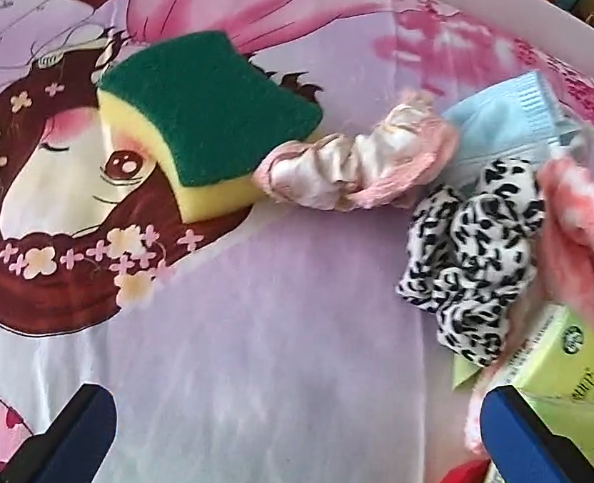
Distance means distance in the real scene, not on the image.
As the crow flies, point (62, 44) to point (205, 215) is 0.167 metres.
From the viewpoint, point (331, 40) is farther than point (435, 419) by approximately 0.114 metres.
The difference in camera distance, point (62, 44) minus point (51, 223), is 0.053 metres.
Weighing point (175, 432) against point (205, 215) for camera distance, the nearer is point (175, 432).
Looking through the camera, point (246, 220) is about 0.194 metres away.
